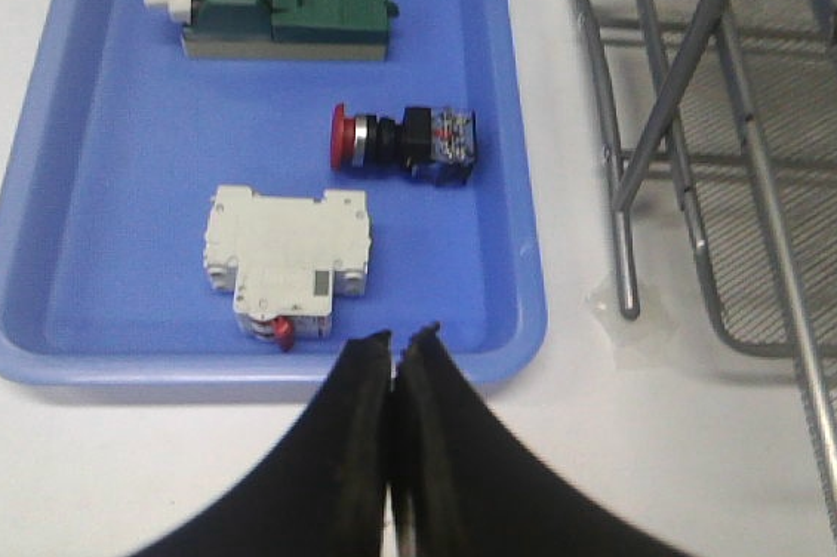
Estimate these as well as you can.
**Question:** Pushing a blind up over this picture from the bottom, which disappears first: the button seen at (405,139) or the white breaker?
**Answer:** the white breaker

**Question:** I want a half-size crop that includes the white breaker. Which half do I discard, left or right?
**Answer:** right

